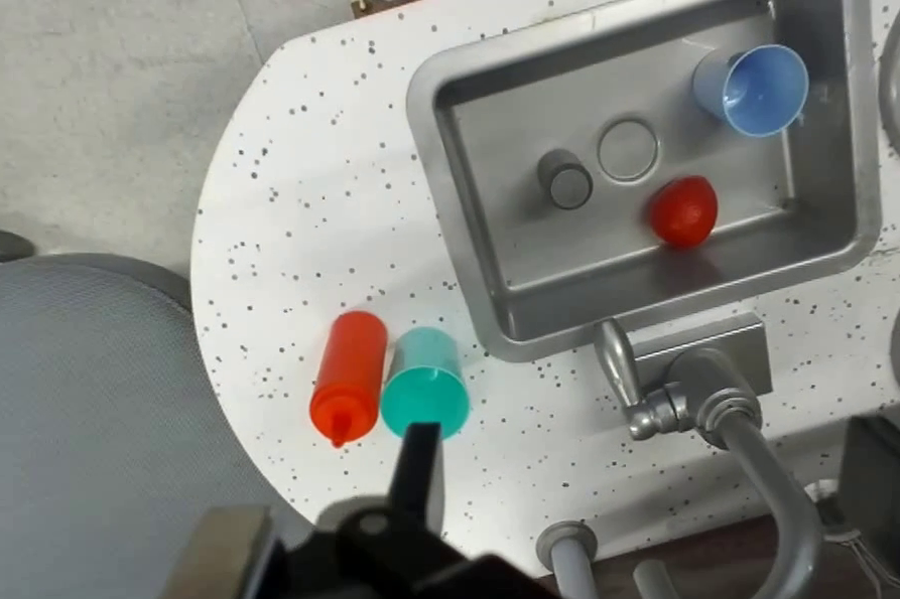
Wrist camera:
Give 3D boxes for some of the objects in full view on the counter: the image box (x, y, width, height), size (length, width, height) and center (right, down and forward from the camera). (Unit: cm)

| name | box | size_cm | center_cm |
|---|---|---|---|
| red squeeze bottle | [309, 311, 78, 137] | [3.5, 3.1, 9.5] | [-5.1, 3.7, 40.3] |
| teal plastic cup | [380, 327, 90, 112] | [4.5, 3.3, 7.4] | [-1.2, 4.2, 41.6] |

